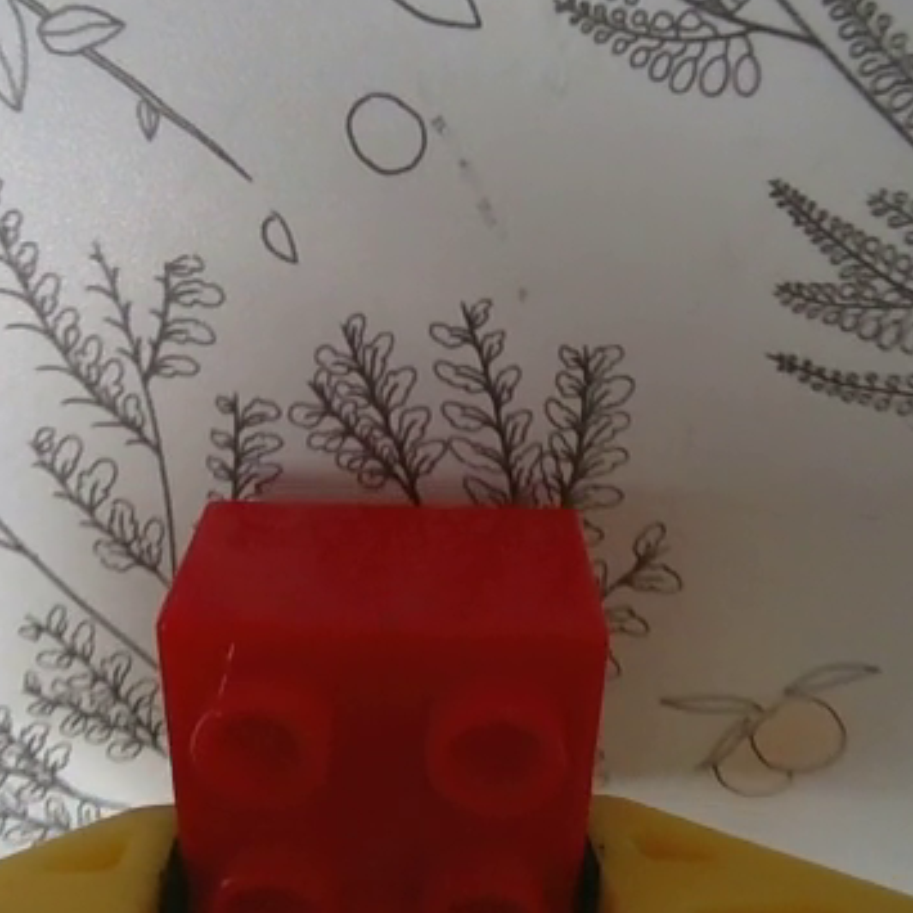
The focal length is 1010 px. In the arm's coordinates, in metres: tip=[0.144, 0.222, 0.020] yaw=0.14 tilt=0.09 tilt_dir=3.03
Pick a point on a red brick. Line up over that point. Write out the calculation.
Red brick: pixel (384, 752)
Going straight down, the gripper lands at: (377, 849)
Gap right in the picture ~ 0.002 m
Gap up in the picture ~ 0.020 m
Picture right, in the arm's axes = (cos(yaw), sin(yaw)) = (cos(0.14), sin(0.14)) = (0.990, 0.140)
Picture up, in the arm's axes = (-sin(yaw), cos(yaw)) = (-0.140, 0.990)
Move = gap right * picture right + gap up * picture up = 0.002 * (0.990, 0.140) + 0.020 * (-0.140, 0.990) = (-0.001, 0.020) m
Target = tip + move = (0.144, 0.222) + (-0.001, 0.020) = (0.143, 0.242) m
Length of the move = sqrt((-0.001)**2 + 0.020**2) = 0.02002 m
Already lined up (within 0.02 m)? 0.02002 >= 0.02, so no
